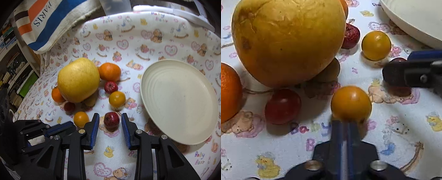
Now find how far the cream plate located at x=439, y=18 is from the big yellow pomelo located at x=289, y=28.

Roughly 0.232 m in a straight line.

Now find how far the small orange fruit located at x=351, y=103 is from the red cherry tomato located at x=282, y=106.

Roughly 0.047 m in a straight line.

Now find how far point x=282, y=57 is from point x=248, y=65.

Roughly 0.028 m in a straight line.

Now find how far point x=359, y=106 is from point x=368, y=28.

Roughly 0.129 m in a straight line.

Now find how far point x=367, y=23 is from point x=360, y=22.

Roughly 0.008 m in a straight line.

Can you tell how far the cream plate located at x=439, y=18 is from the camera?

Close to 0.239 m.

